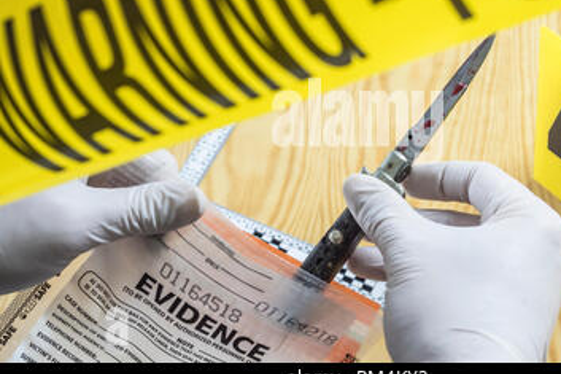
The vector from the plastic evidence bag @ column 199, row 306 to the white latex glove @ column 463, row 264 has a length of 13.9 centimeters.
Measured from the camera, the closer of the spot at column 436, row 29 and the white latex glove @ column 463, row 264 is the spot at column 436, row 29.
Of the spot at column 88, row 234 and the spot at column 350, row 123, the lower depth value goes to the spot at column 88, row 234.
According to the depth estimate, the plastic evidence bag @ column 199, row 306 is 54.8 centimeters from the camera.
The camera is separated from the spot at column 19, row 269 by 59.0 centimeters.
